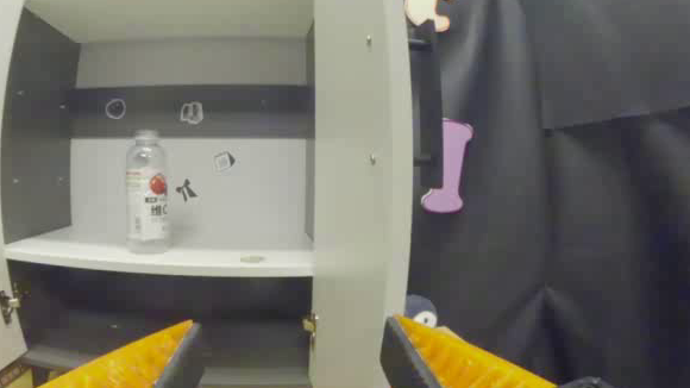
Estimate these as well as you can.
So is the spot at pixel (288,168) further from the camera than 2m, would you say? No
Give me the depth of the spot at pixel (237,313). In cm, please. 74.8cm
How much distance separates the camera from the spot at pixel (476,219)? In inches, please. 43.8in
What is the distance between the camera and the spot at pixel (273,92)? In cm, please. 71.2cm
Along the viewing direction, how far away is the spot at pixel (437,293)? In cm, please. 113.3cm
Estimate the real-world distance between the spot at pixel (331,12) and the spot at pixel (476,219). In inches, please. 35.4in
